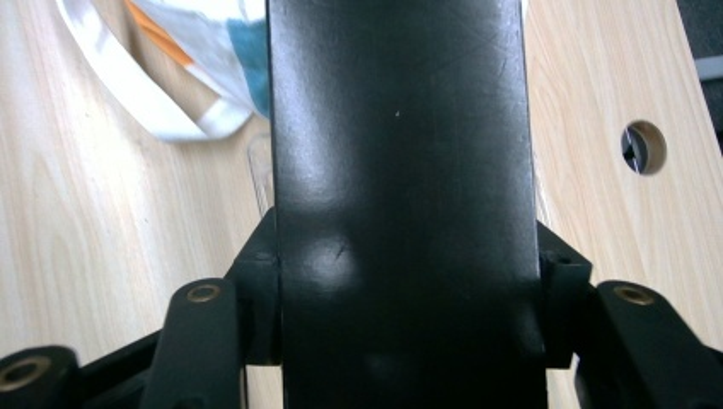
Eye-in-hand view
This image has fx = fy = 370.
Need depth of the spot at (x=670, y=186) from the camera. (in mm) Somewhere near 327 millimeters.
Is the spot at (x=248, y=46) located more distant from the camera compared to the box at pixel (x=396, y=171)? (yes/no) Yes
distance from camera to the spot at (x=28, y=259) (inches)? The camera is 8.6 inches from the spot at (x=28, y=259).
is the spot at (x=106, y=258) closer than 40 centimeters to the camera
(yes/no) Yes
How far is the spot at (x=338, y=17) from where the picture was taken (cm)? I'd say 7.4 centimeters.
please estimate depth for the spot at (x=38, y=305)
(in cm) 21.8 centimeters, roughly.
